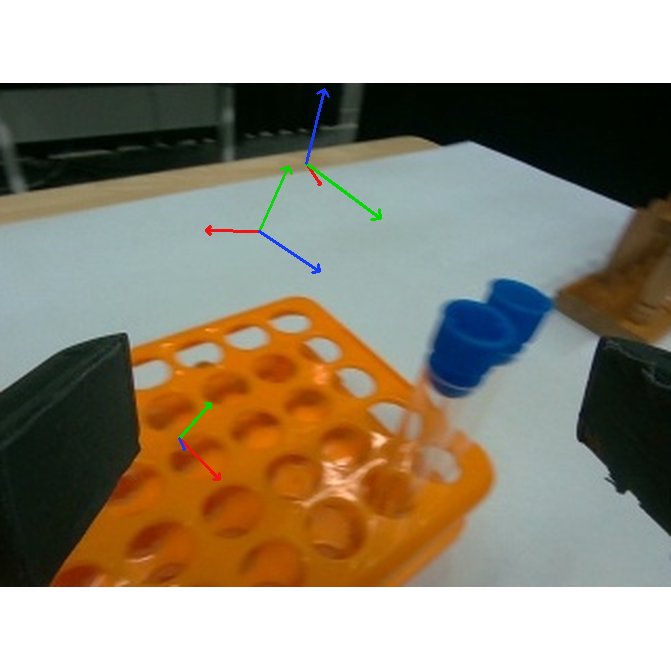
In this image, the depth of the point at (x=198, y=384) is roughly 172 millimetres.
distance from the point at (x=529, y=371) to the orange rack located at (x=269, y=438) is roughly 186 millimetres
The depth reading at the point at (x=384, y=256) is 365 millimetres.
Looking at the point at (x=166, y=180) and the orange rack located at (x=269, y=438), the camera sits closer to the orange rack located at (x=269, y=438).
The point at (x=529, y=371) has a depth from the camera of 281 millimetres.
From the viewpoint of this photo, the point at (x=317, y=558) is 129 millimetres away.
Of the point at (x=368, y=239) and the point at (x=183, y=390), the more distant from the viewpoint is the point at (x=368, y=239).
